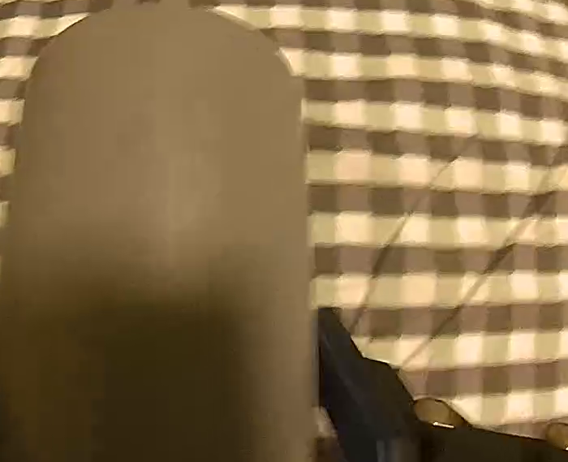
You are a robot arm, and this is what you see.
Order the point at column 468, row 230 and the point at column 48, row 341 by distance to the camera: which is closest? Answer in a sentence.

Looking at the point at column 468, row 230 and the point at column 48, row 341, what sits nearer the lens is the point at column 48, row 341.

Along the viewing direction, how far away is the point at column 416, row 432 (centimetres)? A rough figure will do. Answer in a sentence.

The camera's distance to the point at column 416, row 432 comes out to 8 centimeters.

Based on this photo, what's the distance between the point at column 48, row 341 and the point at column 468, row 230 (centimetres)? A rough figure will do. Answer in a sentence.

The distance of the point at column 48, row 341 from the point at column 468, row 230 is about 12 centimeters.

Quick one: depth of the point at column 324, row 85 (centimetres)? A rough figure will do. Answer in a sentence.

The distance from the camera to the point at column 324, row 85 is 16 centimeters.

